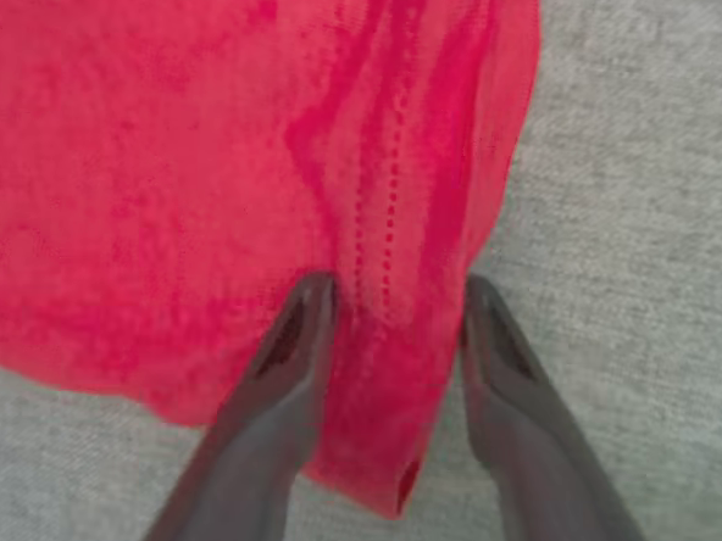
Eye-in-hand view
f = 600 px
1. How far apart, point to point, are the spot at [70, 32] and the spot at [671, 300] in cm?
10 centimetres
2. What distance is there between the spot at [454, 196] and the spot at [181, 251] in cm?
5 centimetres
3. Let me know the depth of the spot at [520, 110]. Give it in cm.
9 centimetres
